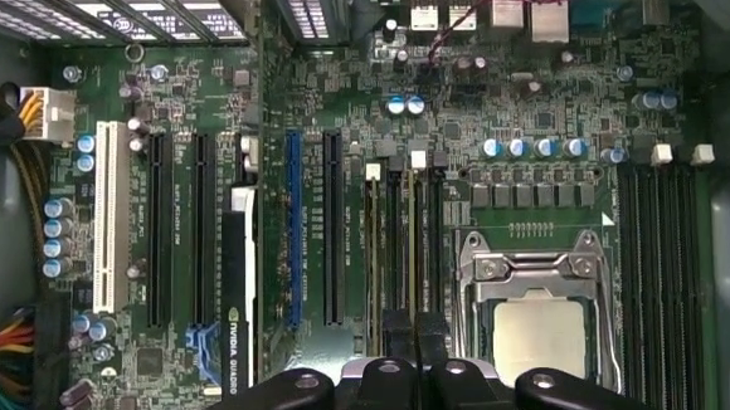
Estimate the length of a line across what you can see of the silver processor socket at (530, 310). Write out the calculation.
Real size ≈ 7.4 cm
Edge pixels: (457, 311), (611, 309)
Size in the image = √((611 - 457)² + (311 - 309)²) = 154 px
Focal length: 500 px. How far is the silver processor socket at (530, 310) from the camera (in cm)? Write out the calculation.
Distance from the camera = focal length · real size / size in the image = 500 · 7.4 / 154 = 24.0 cm
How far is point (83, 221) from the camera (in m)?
0.23
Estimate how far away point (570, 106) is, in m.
0.25
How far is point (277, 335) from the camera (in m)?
0.19
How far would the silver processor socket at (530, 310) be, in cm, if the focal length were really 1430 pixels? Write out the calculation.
Distance from the camera = focal length · real size / size in the image = 1430 · 7.4 / 154 = 68.7 cm
